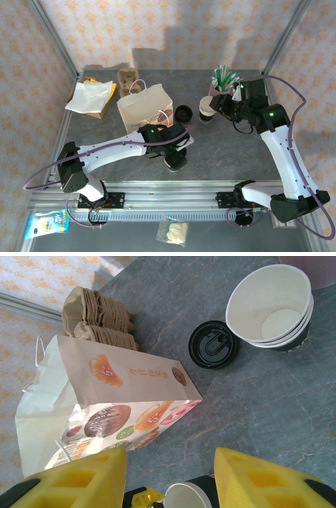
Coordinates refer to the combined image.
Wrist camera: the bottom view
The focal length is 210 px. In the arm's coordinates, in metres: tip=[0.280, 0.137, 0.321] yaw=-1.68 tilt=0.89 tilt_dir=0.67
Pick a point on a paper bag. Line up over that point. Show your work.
Paper bag: at (131, 374)
Going straight down, the gripper lands at: (296, 421)
Offset right in the picture ~ -0.189 m
Offset up in the picture ~ 0.075 m
Picture right, in the arm's axes = (cos(yaw), sin(yaw)) = (cos(-1.68), sin(-1.68)) = (-0.109, -0.994)
Picture up, in the arm's axes = (-sin(yaw), cos(yaw)) = (0.994, -0.109)
Move = offset right * picture right + offset up * picture up = -0.189 * (-0.109, -0.994) + 0.075 * (0.994, -0.109) = (0.095, 0.180) m
New position = tip + move = (0.280, 0.137) + (0.095, 0.180) = (0.375, 0.317) m
Distance to move = sqrt(0.095**2 + 0.180**2) = 0.204 m
Already lined up (within 0.02 m)? 0.204 >= 0.02, so no
